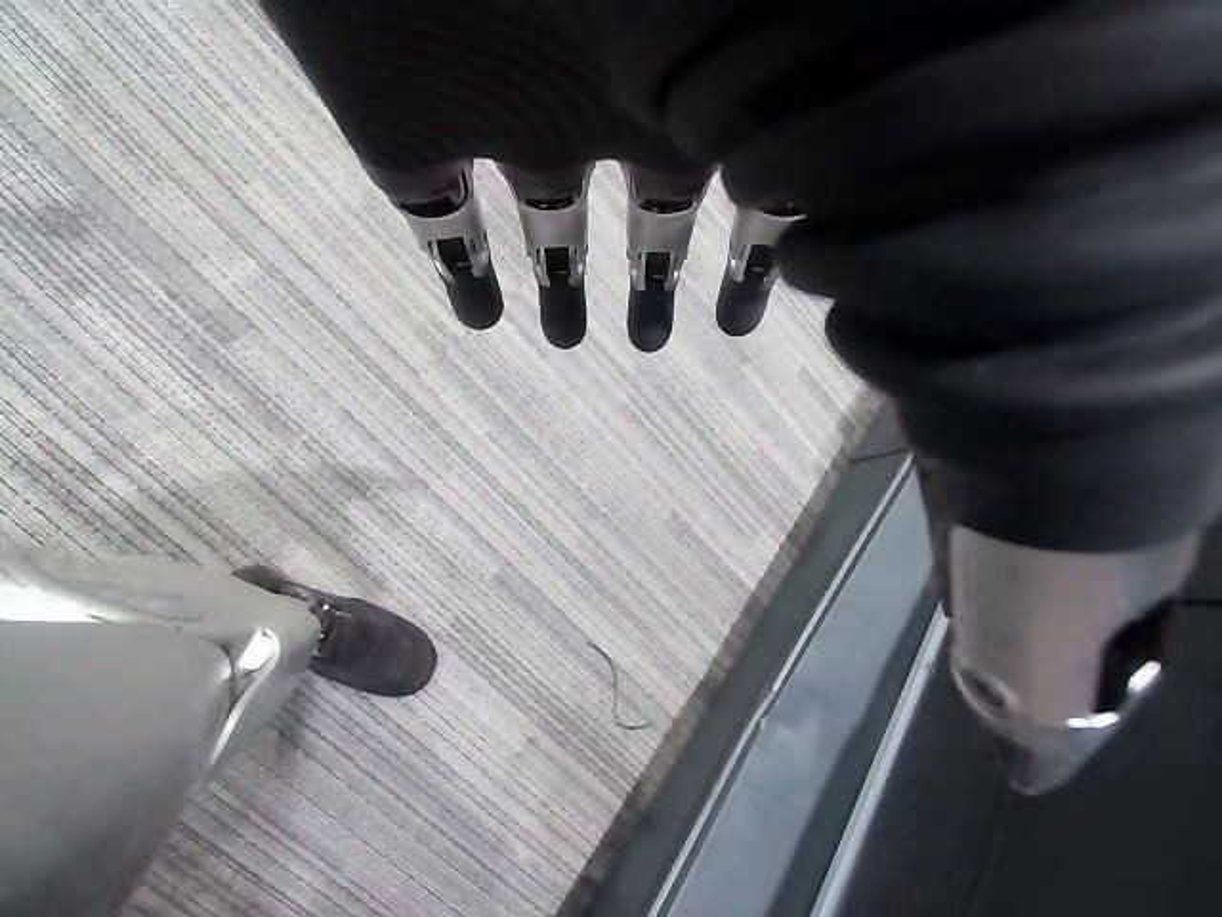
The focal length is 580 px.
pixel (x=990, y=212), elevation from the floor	54.5 centimeters.
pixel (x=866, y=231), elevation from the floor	53.5 centimeters.
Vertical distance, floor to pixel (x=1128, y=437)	54.3 centimeters.
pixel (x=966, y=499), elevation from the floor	52.8 centimeters.
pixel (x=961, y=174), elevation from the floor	54.4 centimeters.
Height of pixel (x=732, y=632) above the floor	0.0 centimeters.
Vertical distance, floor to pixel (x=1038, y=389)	54.0 centimeters.
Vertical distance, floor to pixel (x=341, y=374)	0.0 centimeters.
